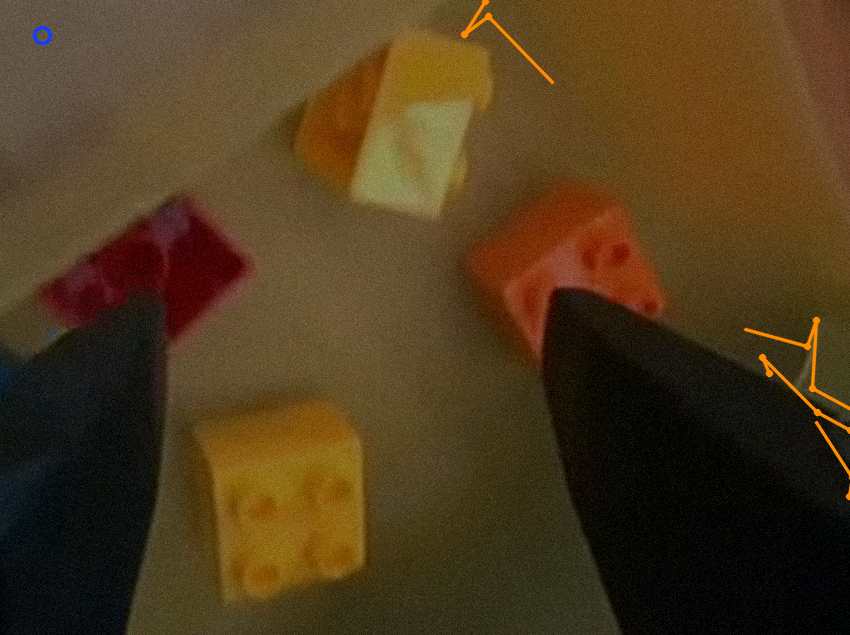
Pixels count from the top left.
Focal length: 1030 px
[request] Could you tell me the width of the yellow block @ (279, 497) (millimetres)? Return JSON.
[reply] {"answer_mm": 32}
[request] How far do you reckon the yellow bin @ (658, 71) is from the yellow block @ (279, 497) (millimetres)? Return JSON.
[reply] {"answer_mm": 111}
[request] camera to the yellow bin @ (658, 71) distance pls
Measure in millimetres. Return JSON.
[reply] {"answer_mm": 194}
